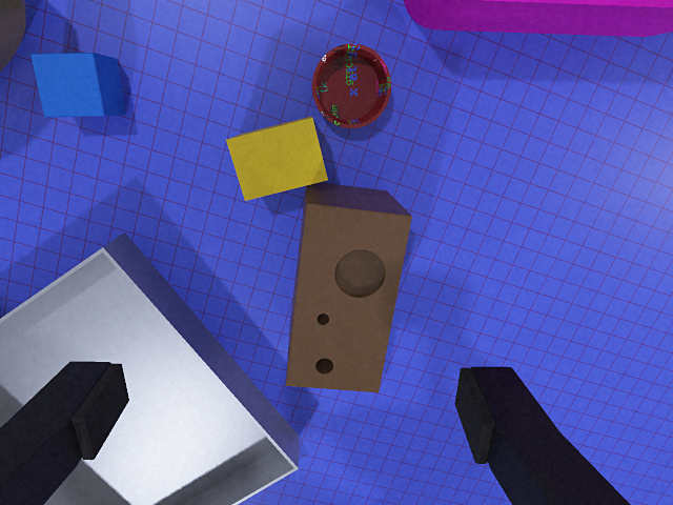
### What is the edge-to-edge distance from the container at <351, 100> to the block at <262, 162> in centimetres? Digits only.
0.5

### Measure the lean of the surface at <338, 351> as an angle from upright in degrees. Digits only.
90

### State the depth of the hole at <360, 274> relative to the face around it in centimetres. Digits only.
0.4

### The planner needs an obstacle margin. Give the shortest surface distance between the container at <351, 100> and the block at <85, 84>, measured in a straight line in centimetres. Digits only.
10.0

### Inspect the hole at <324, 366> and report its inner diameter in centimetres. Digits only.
0.9

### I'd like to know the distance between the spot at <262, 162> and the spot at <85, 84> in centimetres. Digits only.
9.0

